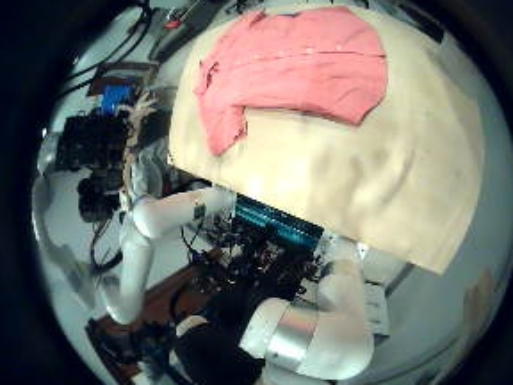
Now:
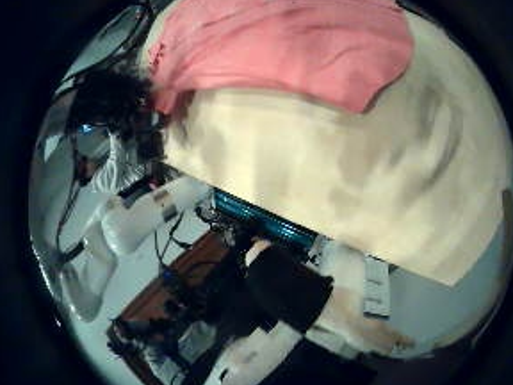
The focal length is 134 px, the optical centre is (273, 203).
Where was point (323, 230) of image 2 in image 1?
[326, 225]
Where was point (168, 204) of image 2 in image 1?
[200, 203]
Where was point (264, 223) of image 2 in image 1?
[276, 230]
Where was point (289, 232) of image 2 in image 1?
[297, 237]
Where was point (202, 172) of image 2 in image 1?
[233, 183]
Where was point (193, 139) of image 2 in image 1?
[231, 158]
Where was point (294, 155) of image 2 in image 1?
[308, 172]
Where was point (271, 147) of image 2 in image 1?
[293, 167]
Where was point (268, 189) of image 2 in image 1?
[287, 196]
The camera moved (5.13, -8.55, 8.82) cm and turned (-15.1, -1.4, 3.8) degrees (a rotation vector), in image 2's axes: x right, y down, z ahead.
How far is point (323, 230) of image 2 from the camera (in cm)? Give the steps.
Match in image 1: (326, 225)
Lens distortion: small
With the camera's turn undone = (326, 225) rotated by (15.1, 1.4, -3.8) degrees = (330, 186)
Disparity in y = 186 - 230 = -44 px
Pixels from centre = 186 - 203 = -17 px
Depth = (focal length * move down - pixels from centre * move ahead) / disparity = (134 * (-8.55) - (-17) * 8.82) / (-44) = (-1145.7 - (-149.94)) / (-44) = -995.76 / (-44) = 22.6 cm
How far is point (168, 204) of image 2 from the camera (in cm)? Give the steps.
Match in image 1: (200, 203)
Lens distortion: too large to triangulate
Depth by eye: about 28.6 cm
